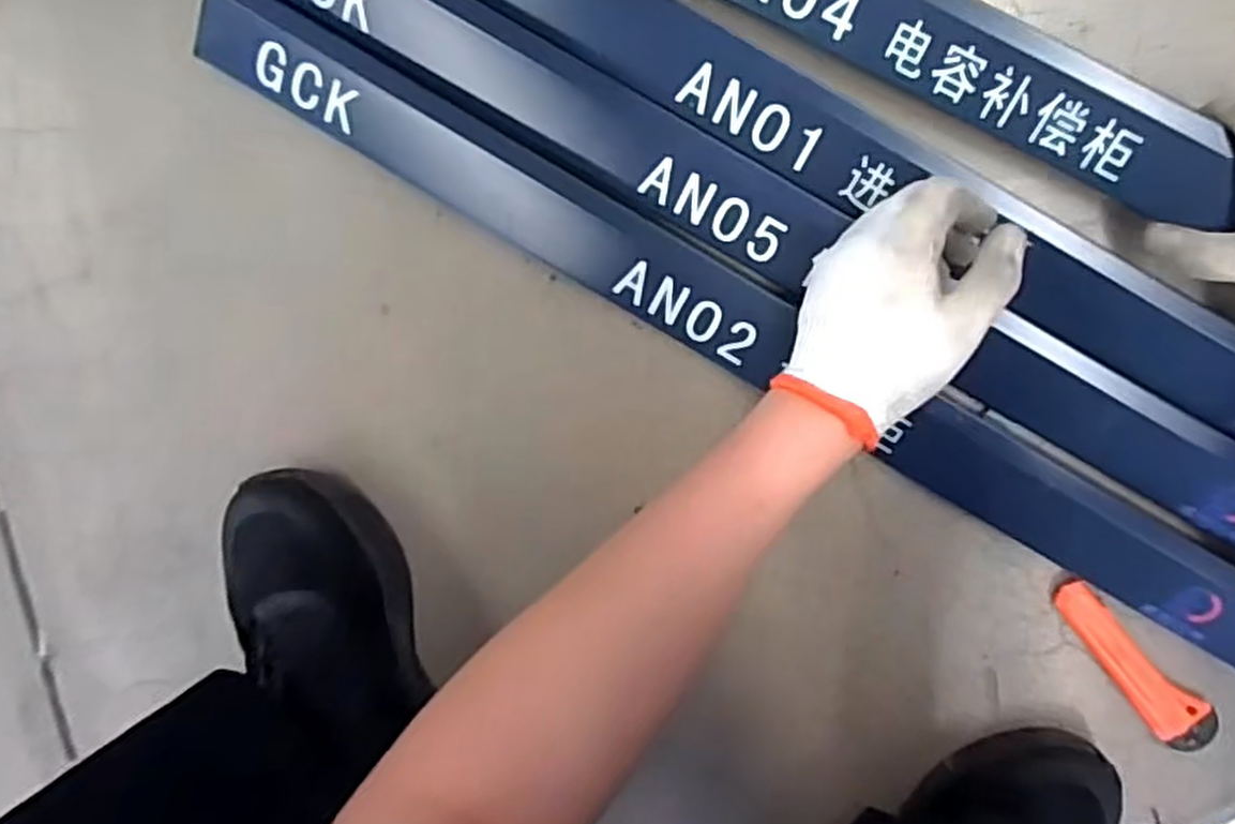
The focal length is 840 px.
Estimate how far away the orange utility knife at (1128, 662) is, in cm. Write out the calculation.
Edge pixels: (1052, 592), (1209, 744)
Physical size parallel to the image plane ≈ 14.7 cm
Size in pixels = √((1209 − 1052)² + (744 − 592)²) = 219 px
Distance = focal length × physical size ÷ size in pixels = 840 × 14.7 ÷ 219 = 56.4 cm
